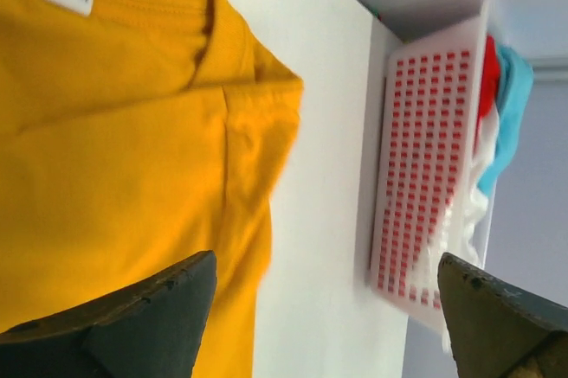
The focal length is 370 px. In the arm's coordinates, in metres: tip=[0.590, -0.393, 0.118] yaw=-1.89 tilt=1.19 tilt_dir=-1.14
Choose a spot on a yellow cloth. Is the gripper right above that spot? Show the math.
Yellow cloth: pixel (128, 104)
Spot straight below the gripper: (176, 228)
Error right in the image ≈ -0.019 m
Error up in the image ≈ 0.059 m
Image right, in the arm's axes = (cos(yaw), sin(yaw)) = (cos(-1.89), sin(-1.89)) = (-0.314, -0.949)
Image up, in the arm's axes = (-sin(yaw), cos(yaw)) = (0.949, -0.314)
Move = error right × image right + error up × image up = -0.019 × (-0.314, -0.949) + 0.059 × (0.949, -0.314) = (0.062, 0.000) m
New position = tip + move = (0.590, -0.393) + (0.062, 0.000) = (0.652, -0.393) m
Length of the move = √(0.062² + 0.000²) = 0.062 m
Lined up (within 0.02 m)? 0.062 ≥ 0.02, so no
